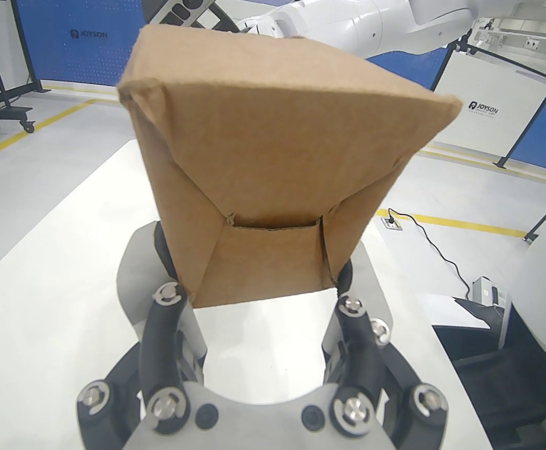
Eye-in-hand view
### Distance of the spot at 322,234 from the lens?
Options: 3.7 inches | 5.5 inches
3.7 inches

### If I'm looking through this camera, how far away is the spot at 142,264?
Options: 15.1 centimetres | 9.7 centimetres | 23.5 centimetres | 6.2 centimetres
9.7 centimetres

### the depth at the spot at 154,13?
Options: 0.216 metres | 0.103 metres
0.216 metres

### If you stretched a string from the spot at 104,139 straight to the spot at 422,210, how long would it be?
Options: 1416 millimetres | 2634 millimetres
2634 millimetres

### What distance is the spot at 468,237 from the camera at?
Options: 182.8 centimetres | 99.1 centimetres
182.8 centimetres

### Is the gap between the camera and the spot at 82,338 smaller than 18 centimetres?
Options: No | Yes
No

